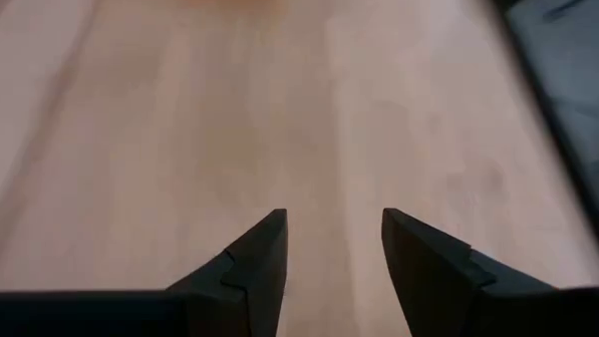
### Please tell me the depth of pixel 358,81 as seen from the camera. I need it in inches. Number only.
11.5

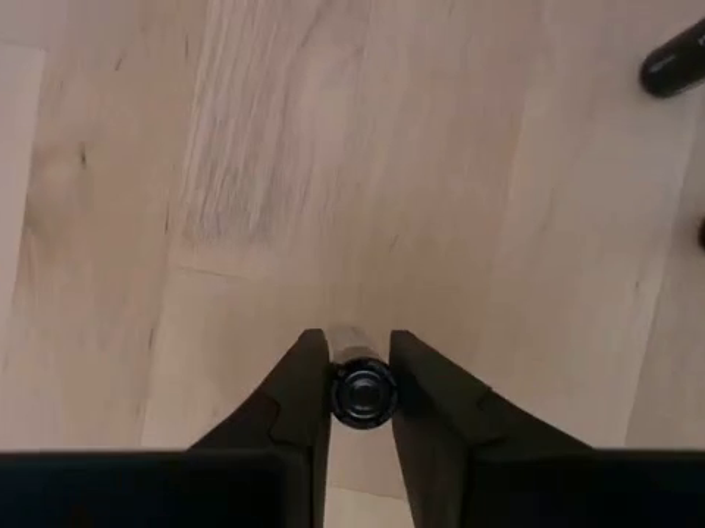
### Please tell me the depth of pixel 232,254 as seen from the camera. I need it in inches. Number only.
5.4

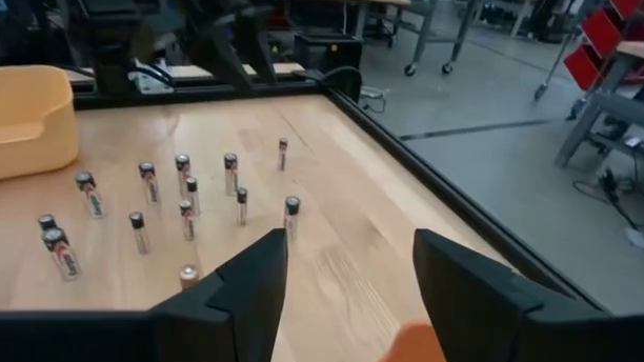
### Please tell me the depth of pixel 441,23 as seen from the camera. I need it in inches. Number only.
143.7

